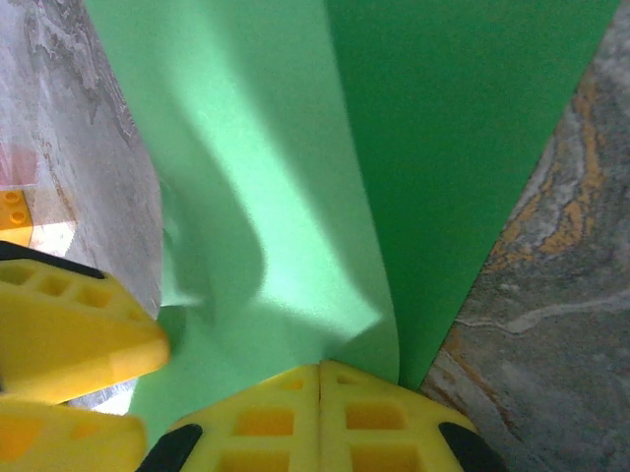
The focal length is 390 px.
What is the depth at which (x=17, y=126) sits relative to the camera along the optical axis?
0.266 m

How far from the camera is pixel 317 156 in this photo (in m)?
0.081

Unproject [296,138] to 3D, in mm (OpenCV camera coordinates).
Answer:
(-4, -21, 84)

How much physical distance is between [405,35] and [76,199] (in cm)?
20.2

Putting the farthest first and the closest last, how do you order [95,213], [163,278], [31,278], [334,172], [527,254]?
1. [95,213]
2. [163,278]
3. [31,278]
4. [334,172]
5. [527,254]

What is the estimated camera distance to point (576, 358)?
0.057m

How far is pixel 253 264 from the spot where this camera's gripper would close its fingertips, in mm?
35

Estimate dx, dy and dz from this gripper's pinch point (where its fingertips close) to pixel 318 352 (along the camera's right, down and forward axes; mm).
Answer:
(-1, -7, 0)

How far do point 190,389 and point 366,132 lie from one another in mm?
123

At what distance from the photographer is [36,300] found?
0.392 ft

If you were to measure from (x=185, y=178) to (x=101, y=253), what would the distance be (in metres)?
0.105

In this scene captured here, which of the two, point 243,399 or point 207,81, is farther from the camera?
point 207,81

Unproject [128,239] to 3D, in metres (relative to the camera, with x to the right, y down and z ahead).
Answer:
(-0.081, 0.001, 0.165)

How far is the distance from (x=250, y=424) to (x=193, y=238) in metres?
0.068

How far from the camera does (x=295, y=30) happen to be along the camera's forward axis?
7.8 cm

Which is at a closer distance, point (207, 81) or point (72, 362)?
point (207, 81)

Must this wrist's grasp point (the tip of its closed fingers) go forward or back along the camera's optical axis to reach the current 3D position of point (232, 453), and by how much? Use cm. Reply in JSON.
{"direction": "back", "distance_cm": 3.5}

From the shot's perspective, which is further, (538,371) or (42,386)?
(42,386)

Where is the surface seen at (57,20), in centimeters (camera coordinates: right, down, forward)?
(-12.0, -10.0, 17.6)

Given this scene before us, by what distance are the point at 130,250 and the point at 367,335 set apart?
0.125 metres

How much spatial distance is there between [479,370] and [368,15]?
0.217 feet

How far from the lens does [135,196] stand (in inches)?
6.00

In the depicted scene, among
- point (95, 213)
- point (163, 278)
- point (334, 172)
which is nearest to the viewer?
point (334, 172)

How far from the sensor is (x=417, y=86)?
0.213 feet

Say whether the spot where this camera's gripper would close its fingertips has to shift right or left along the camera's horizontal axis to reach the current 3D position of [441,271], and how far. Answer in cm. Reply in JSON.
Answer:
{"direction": "right", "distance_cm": 2.1}

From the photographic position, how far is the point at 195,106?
0.343 ft

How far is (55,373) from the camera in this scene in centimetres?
13.0
